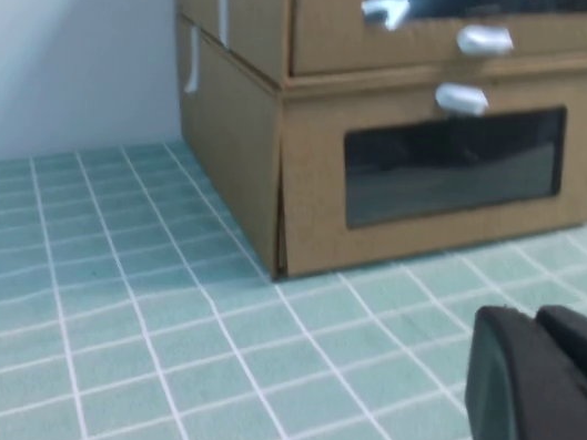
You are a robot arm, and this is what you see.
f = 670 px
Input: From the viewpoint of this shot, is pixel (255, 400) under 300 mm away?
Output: No
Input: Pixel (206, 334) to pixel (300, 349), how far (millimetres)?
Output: Looks like 61 mm.
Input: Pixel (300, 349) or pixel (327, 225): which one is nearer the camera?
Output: Pixel (300, 349) sits closer.
